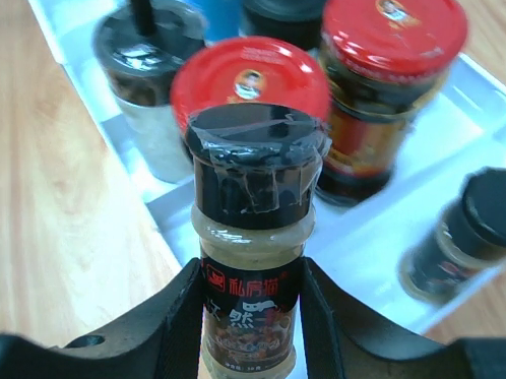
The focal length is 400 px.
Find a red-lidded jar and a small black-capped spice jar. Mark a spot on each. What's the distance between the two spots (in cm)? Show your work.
Red-lidded jar: at (393, 32), depth ≈ 17.3 cm
Small black-capped spice jar: at (501, 214), depth ≈ 17.1 cm
Difference across the image ≈ 9.3 cm
Depth difference = 17.3 − 17.1 = 0.2 cm
Total distance = √(difference across the image² + depth difference²) = √(9.3² + 0.2²) = 9.3 cm
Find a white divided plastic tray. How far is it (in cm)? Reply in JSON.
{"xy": [477, 126], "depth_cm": 31.6}
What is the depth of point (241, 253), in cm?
10.9
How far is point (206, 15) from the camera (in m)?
0.285
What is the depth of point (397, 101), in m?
0.185
